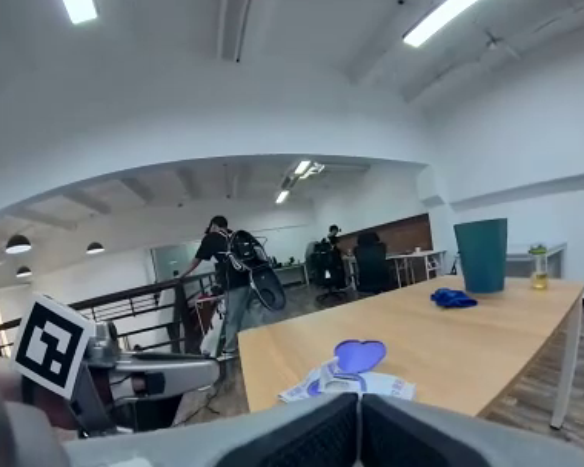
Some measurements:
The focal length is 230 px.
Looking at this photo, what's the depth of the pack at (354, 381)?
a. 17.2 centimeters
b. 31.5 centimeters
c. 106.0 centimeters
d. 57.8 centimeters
b.
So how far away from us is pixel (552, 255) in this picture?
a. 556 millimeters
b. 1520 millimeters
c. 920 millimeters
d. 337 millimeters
b.
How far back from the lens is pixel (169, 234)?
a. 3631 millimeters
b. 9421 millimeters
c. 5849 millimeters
c.
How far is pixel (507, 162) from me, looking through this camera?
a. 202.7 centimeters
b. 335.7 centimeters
a.
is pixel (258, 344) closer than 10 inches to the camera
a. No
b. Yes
a.
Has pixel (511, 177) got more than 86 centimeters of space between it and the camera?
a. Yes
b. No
a.
